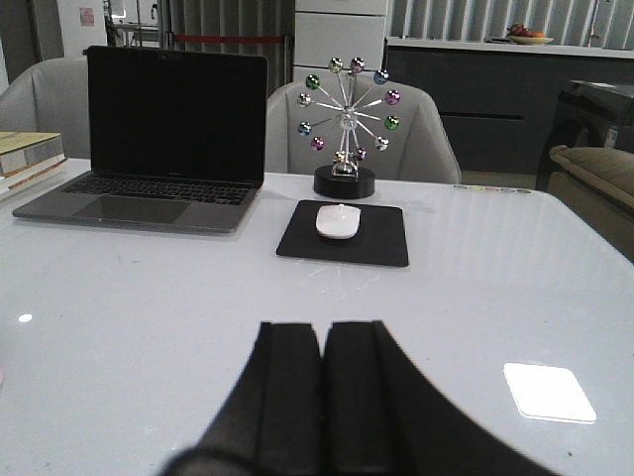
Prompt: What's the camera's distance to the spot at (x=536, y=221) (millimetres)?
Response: 741 mm

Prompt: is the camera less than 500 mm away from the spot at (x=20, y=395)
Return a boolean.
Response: true

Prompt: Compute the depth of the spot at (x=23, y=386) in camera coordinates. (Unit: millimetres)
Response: 373 mm

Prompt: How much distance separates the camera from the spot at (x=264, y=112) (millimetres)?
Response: 803 mm

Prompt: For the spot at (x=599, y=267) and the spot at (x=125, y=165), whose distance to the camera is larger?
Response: the spot at (x=125, y=165)

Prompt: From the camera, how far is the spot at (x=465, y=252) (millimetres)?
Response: 630 mm

